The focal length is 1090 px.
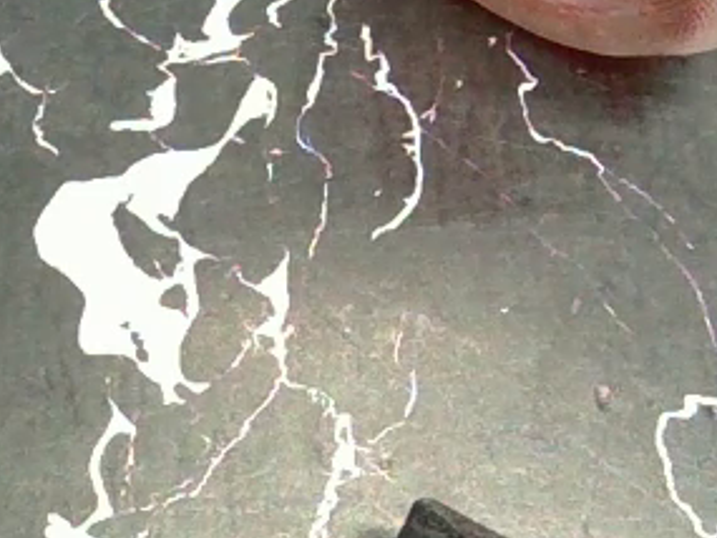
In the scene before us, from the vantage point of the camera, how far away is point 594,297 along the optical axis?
0.18 m

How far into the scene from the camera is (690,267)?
18.9cm

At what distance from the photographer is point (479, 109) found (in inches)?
7.65

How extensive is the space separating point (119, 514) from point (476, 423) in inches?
2.16

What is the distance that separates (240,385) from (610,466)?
55 millimetres

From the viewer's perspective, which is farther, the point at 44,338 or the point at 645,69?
the point at 645,69

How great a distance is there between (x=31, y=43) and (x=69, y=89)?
0.43 inches

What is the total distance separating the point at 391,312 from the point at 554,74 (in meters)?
0.05

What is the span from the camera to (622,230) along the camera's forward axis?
0.622 feet

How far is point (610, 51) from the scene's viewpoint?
0.20m

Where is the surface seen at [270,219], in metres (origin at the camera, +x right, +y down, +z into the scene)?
(-0.014, -0.008, 0.176)

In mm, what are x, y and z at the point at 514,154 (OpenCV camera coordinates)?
(24, -18, 192)

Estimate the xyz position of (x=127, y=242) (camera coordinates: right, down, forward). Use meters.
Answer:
(-0.036, -0.004, 0.169)

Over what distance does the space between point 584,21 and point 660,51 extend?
13 millimetres

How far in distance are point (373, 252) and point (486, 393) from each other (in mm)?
28

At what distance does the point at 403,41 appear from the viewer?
19.7cm

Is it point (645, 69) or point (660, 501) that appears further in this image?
point (645, 69)

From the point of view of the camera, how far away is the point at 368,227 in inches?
7.07

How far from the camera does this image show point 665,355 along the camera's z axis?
0.18 meters

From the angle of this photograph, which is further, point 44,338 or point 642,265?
point 642,265

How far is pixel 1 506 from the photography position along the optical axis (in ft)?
0.48
